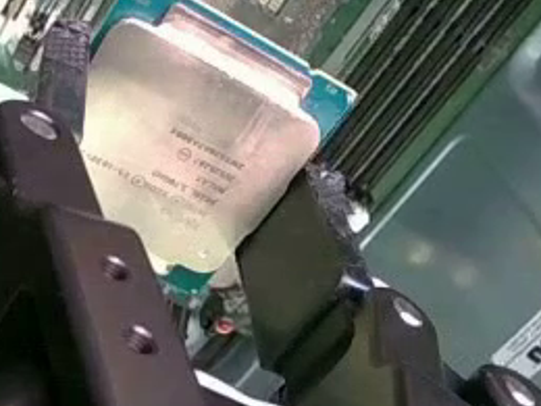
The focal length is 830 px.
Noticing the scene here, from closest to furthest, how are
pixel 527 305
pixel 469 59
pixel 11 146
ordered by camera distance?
pixel 11 146, pixel 527 305, pixel 469 59

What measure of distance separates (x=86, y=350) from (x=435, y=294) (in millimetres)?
245

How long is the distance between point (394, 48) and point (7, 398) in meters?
0.27

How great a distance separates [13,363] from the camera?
7.8cm

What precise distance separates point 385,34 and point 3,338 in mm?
249

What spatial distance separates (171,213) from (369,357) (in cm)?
5.3

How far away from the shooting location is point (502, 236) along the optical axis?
28.9 cm

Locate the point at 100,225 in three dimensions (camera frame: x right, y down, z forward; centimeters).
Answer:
(-1.9, 0.3, 9.0)

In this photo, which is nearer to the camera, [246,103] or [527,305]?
[246,103]

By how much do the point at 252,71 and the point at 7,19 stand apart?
6.44 inches

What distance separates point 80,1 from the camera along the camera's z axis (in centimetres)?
28.8

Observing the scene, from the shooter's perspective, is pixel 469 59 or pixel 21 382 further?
pixel 469 59

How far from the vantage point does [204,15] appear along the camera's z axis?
0.473ft

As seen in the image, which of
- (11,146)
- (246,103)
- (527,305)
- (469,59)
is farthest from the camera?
(469,59)

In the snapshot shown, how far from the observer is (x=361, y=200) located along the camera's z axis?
339 millimetres

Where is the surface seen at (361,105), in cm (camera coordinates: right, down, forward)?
(3.3, -3.7, 32.5)

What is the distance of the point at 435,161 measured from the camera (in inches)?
13.33

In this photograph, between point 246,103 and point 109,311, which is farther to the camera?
point 246,103

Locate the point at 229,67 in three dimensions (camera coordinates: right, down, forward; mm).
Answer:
(-7, -23, 141)

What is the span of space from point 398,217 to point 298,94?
0.662 ft

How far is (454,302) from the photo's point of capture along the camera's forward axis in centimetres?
29.5

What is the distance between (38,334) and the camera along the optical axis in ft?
0.27

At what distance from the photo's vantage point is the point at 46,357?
0.258 ft
